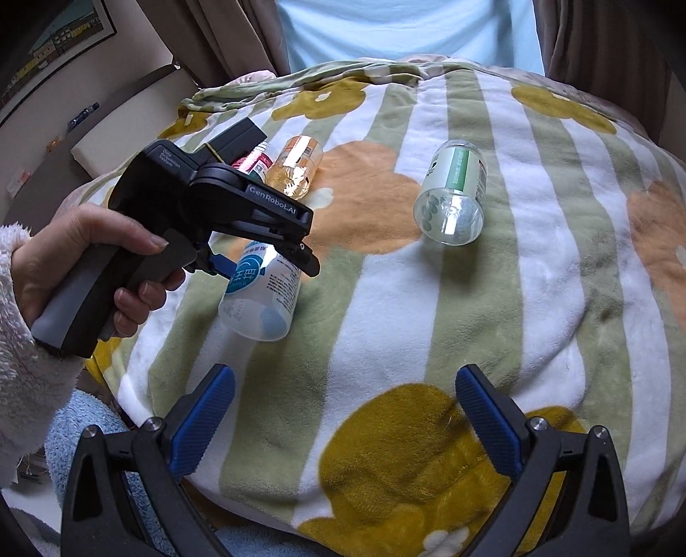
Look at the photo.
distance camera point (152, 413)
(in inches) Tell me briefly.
Estimated at 8.2 in.
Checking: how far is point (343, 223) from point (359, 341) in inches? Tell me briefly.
About 5.3 in, straight-line.
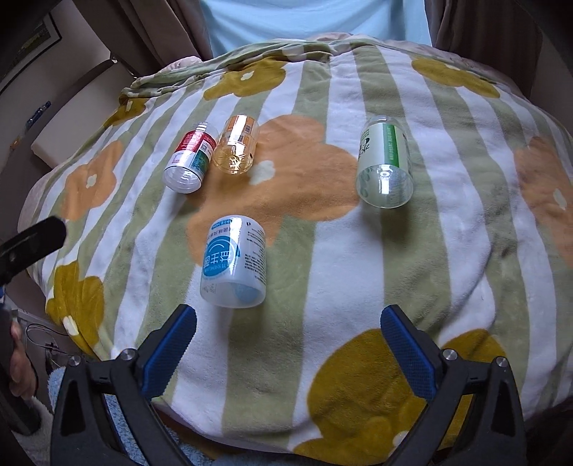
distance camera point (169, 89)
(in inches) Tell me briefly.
Estimated at 22.9 in.
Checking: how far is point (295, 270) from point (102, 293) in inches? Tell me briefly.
About 13.0 in, straight-line.
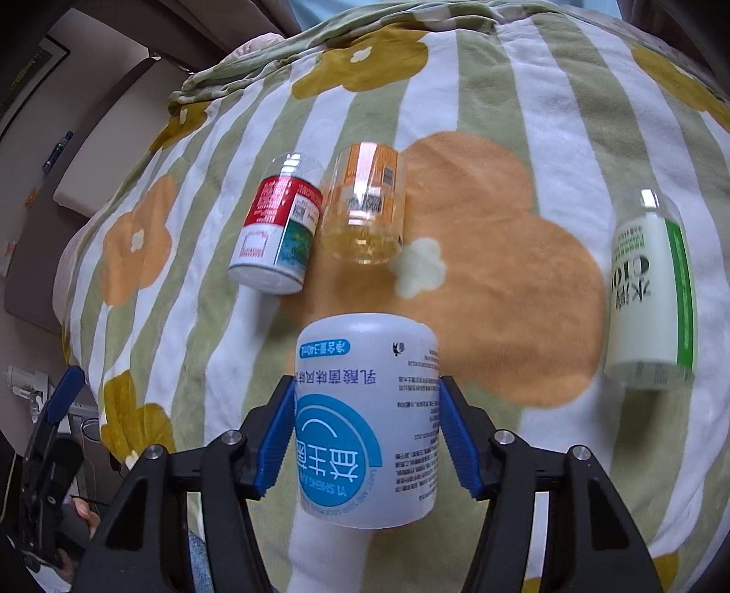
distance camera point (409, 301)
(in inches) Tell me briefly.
Estimated at 7.6 in.
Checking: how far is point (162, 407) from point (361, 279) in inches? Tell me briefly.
About 12.0 in, straight-line.
